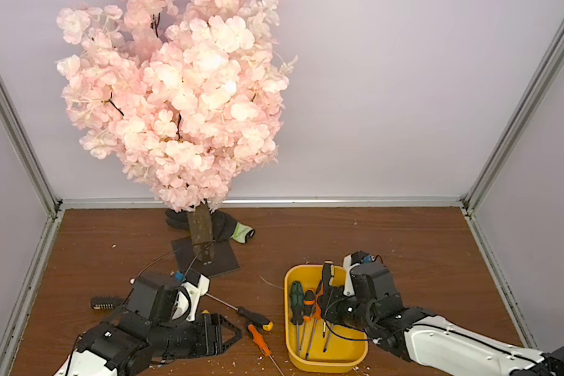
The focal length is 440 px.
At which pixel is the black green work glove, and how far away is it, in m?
(225, 228), 1.155 m
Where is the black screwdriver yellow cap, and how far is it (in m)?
(268, 326), 0.966 m
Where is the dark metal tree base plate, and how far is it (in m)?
(223, 260), 1.113 m
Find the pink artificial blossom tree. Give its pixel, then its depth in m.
(187, 93), 0.623 m
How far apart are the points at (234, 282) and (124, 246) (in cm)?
31.1
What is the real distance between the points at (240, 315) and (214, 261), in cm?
17.2
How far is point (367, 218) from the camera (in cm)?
121.3
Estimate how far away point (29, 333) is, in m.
1.00
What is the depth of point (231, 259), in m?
1.11
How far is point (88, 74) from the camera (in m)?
0.60
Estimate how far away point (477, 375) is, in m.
0.54
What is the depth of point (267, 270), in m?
1.10
